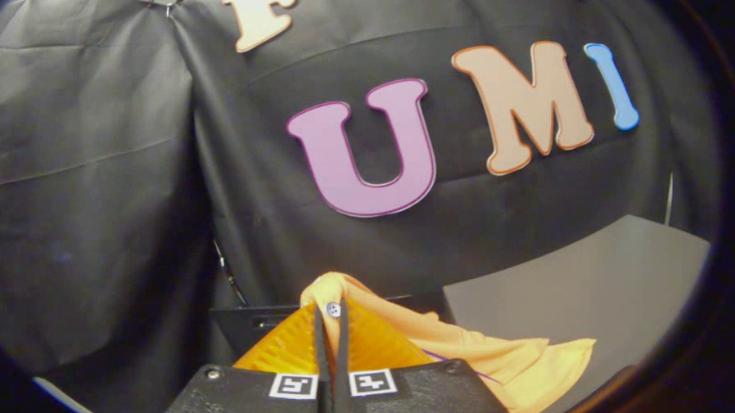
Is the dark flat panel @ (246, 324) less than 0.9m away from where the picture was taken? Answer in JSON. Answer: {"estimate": true}
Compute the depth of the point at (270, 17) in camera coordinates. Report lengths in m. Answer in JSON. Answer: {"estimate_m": 0.476}
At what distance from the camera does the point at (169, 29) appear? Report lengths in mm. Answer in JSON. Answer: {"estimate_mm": 447}
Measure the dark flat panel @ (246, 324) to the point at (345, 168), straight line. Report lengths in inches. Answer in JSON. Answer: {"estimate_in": 15.4}
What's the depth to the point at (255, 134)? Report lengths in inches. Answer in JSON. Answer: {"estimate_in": 22.2}
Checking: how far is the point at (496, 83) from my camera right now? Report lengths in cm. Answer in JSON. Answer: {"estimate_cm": 45.1}
